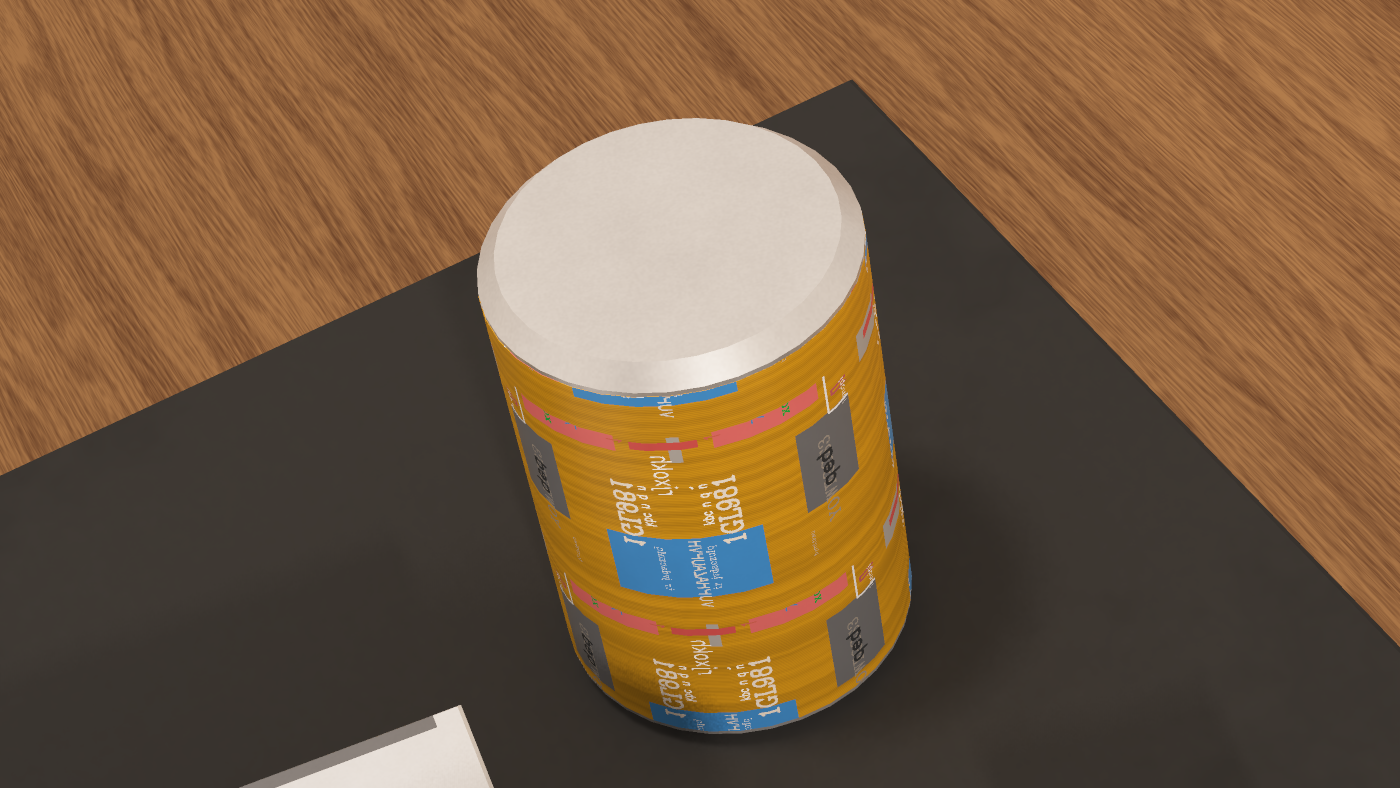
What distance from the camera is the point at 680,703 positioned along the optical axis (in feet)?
1.961

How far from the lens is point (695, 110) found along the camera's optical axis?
7.146ft

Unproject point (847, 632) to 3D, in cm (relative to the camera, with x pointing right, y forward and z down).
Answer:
(3.0, 59.3, 4.8)

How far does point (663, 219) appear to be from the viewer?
1.820ft

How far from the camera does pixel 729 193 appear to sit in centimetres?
55.7

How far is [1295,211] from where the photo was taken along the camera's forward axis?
6.621 feet

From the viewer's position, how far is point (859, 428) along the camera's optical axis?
56.2cm

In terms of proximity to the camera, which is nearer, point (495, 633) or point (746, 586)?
point (746, 586)

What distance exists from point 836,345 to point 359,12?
1820 millimetres

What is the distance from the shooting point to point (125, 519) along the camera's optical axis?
26.51 inches

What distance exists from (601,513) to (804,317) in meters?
0.059

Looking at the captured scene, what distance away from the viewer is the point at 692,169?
0.563 metres

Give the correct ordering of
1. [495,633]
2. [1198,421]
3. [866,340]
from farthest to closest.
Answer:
[1198,421], [495,633], [866,340]

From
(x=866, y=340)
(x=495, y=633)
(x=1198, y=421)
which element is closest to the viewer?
(x=866, y=340)

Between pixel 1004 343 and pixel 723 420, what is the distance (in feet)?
0.502

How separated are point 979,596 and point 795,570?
2.64 inches

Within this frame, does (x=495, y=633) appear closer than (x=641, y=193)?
No

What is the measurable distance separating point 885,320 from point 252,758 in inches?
7.02

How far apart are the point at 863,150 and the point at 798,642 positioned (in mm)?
179

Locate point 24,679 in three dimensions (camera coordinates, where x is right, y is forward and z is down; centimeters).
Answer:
(-14.8, 64.4, 6.3)

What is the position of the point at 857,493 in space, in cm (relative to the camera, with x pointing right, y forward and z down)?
(3.1, 57.2, 1.9)

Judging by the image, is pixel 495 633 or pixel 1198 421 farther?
pixel 1198 421

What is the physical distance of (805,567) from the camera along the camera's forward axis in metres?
0.572
